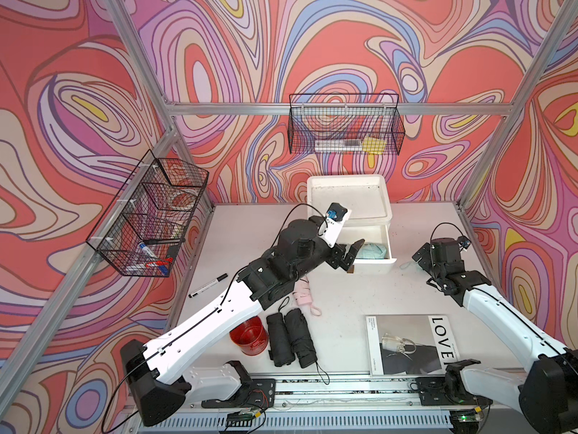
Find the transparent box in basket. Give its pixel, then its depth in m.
(346, 145), 0.838 m
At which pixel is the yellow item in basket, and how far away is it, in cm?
(373, 145), 92.4 cm
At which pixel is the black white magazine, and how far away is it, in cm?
(396, 345), 79.6 cm
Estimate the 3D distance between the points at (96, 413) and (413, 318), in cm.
88.3
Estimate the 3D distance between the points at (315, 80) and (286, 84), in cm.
9.8
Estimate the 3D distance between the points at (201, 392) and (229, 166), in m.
0.846
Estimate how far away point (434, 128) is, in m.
0.996
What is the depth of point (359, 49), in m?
0.806
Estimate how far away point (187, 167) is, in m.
0.850
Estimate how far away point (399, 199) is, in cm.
126.1
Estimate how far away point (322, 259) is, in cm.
56.3
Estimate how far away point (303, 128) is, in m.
0.996
